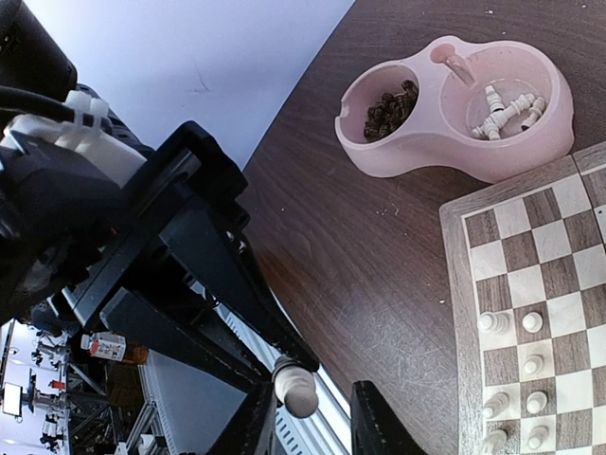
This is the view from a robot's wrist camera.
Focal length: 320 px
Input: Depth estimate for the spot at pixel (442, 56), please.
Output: Looks like 323 millimetres.
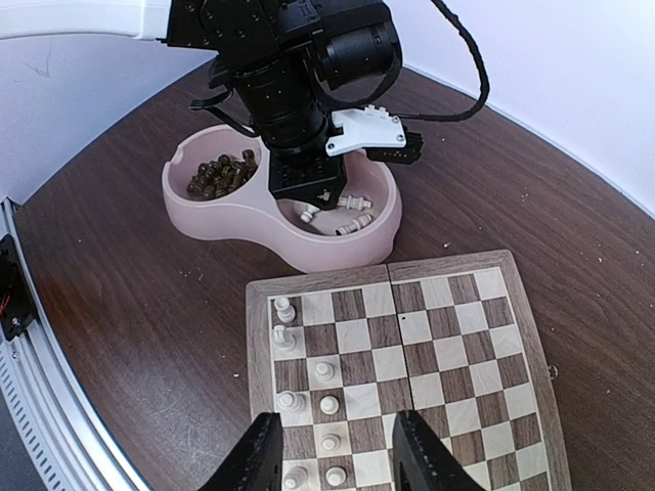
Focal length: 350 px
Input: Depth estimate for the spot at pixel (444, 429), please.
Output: Looks like 263 millimetres.
